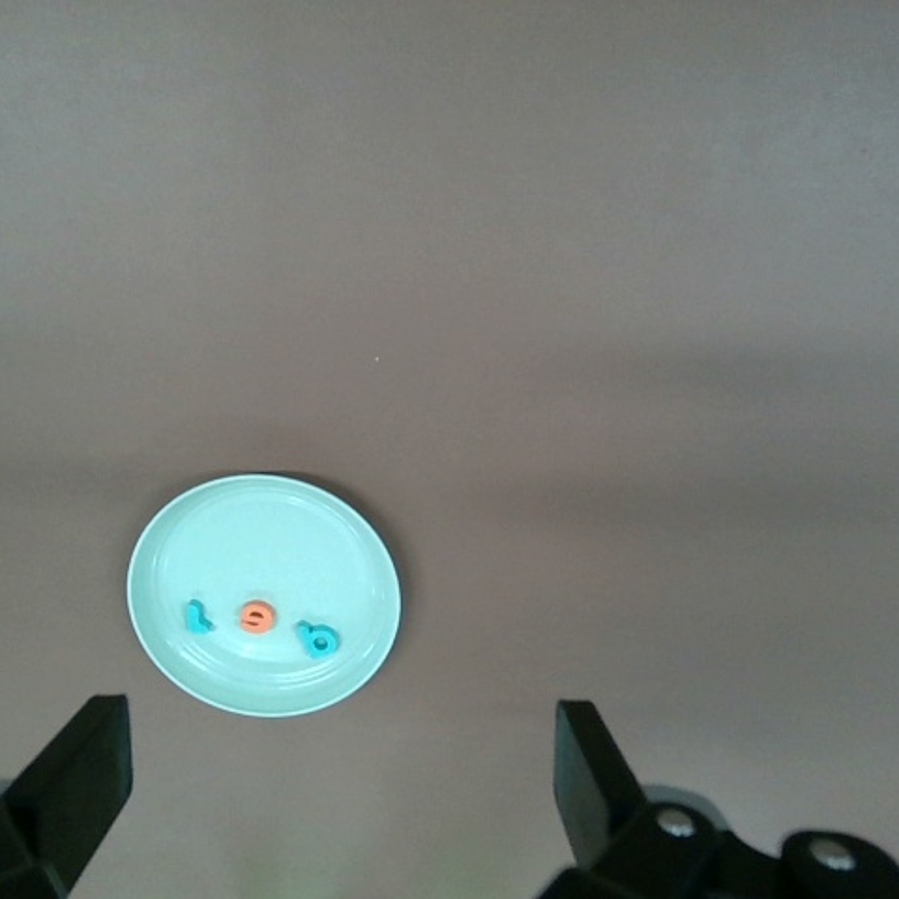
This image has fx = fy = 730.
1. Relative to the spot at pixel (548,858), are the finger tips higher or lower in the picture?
Higher.
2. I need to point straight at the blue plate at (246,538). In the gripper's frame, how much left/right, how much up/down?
Left 0.097 meters, down 0.046 meters.
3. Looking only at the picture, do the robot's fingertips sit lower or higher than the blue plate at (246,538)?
Lower.
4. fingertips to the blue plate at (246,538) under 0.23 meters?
Nope.
